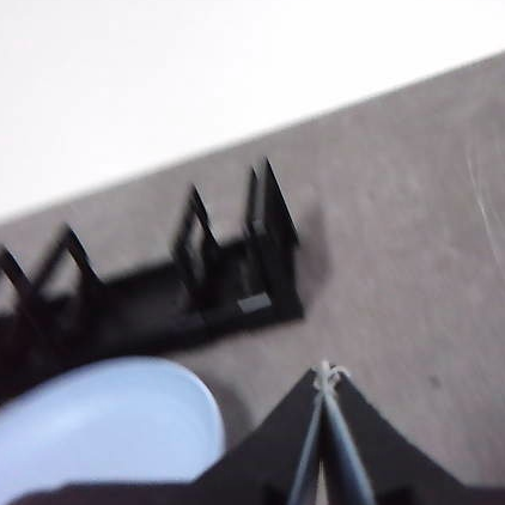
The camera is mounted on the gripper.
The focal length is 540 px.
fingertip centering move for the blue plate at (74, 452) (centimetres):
15.8 to the left; 15.3 down
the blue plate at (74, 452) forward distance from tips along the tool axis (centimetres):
16.1
